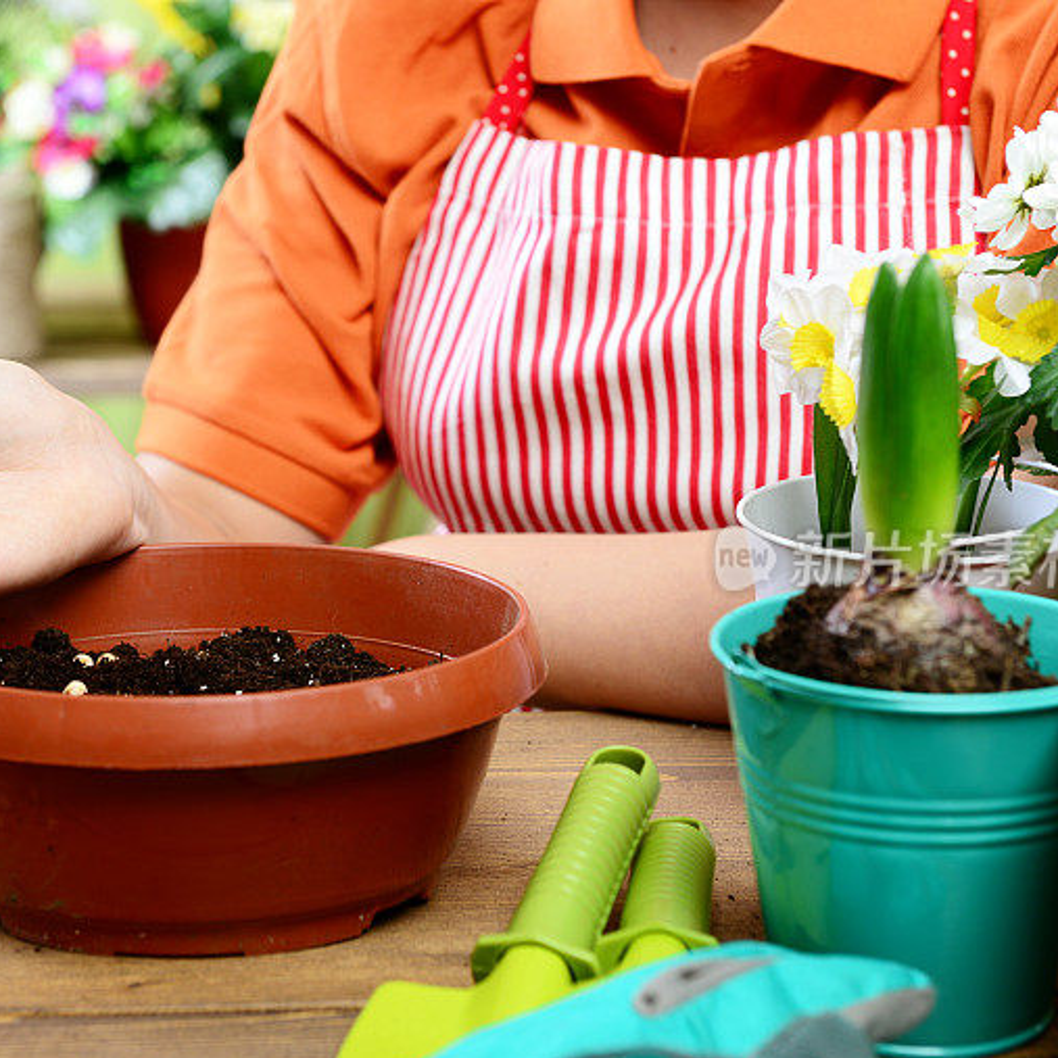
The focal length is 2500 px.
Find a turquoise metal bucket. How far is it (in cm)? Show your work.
Position in the image: (929, 812)
Edge pixels: (925, 1054), (975, 591)
Span in the image = sqrt((975 - 925)^2 + (1054 - 591)^2) = 466 px
True span: about 14.9 cm
Distance from the camera = focal length * true span / span in the image = 2500 * 14.9 / 466 = 79.9 cm
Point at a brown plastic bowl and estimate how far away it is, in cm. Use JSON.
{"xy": [201, 764], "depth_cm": 85.4}
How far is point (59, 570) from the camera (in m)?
1.06
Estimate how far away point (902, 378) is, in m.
0.82
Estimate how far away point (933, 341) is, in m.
0.81
